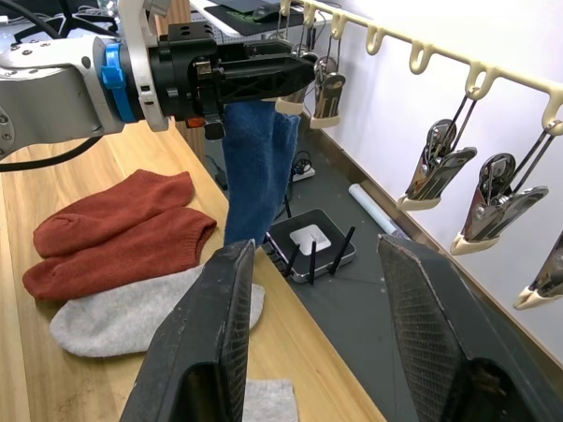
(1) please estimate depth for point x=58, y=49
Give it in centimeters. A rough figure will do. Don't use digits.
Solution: Twenty-one centimetres.
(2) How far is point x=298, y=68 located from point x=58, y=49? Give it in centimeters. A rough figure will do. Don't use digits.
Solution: Fifteen centimetres.
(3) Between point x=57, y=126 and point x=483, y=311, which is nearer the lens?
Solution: Point x=483, y=311.
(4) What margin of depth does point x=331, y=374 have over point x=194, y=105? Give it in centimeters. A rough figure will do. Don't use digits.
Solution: Nine centimetres.
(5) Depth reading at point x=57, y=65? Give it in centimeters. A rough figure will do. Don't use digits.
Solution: Twenty-one centimetres.
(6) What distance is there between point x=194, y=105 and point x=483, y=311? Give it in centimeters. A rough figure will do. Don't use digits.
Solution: Twenty-one centimetres.
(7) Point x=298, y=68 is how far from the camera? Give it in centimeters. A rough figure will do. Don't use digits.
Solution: Twenty-three centimetres.
